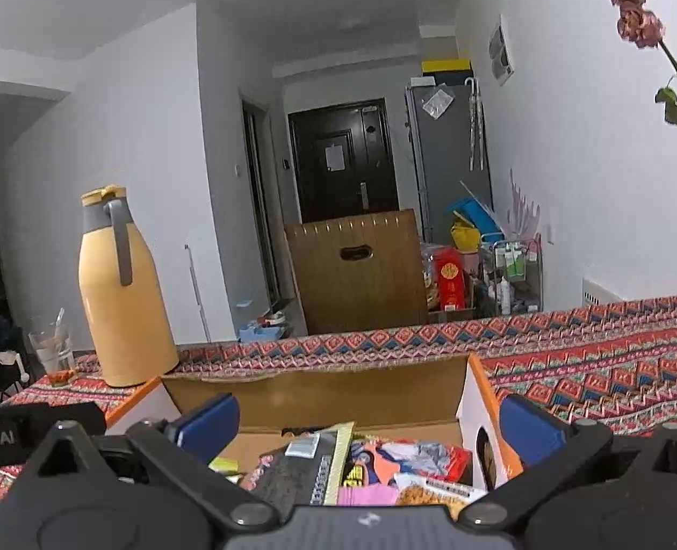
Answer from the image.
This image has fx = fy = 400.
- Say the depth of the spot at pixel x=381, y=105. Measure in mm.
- 4446 mm
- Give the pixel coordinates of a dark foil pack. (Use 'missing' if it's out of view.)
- x=300, y=473
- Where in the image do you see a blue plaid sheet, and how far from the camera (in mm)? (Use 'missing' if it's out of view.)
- missing
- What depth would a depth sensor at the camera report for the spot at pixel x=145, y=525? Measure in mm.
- 47 mm
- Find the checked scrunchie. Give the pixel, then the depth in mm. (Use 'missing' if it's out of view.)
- missing
